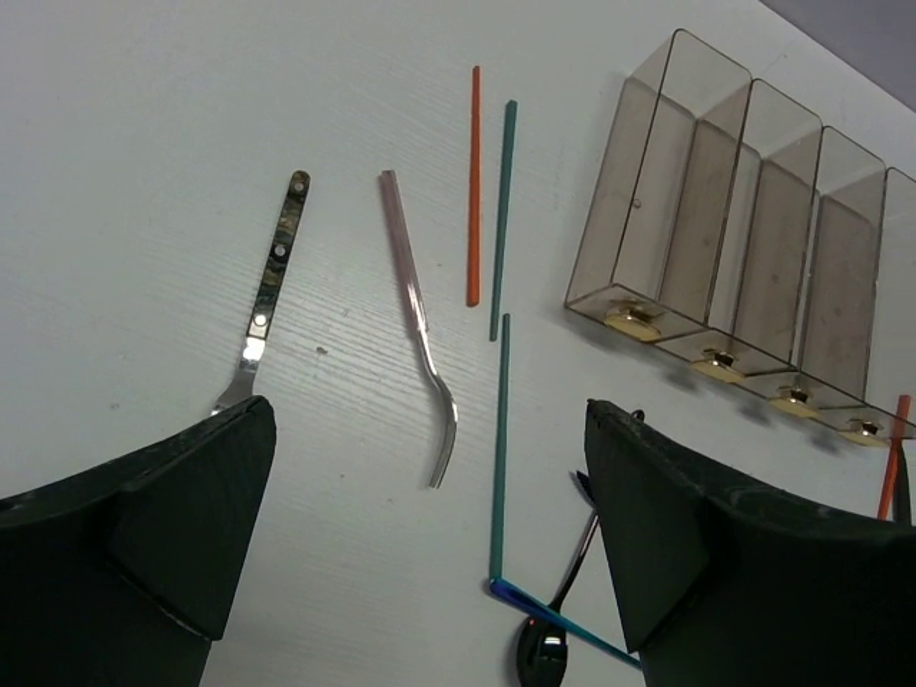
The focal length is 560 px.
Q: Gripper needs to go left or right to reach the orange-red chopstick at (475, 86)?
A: right
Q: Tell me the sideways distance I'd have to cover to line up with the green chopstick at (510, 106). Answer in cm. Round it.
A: right by 5
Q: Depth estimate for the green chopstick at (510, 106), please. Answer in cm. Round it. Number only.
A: 43
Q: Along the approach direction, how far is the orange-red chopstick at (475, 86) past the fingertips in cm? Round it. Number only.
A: 34
